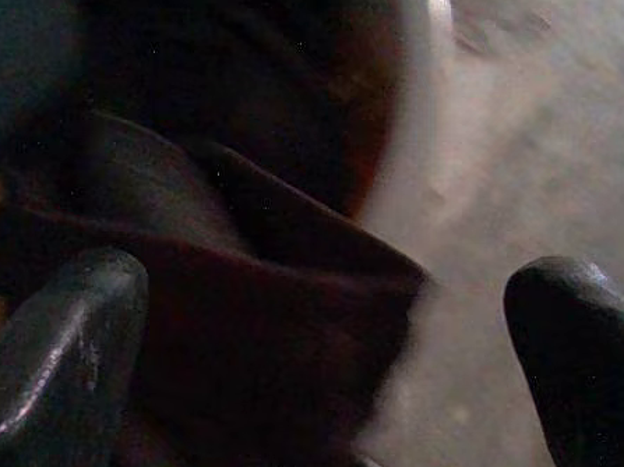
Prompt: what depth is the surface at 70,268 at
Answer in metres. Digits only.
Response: 0.085

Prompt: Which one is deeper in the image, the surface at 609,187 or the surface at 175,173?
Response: surface at 609,187

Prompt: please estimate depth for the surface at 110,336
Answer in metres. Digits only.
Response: 0.078

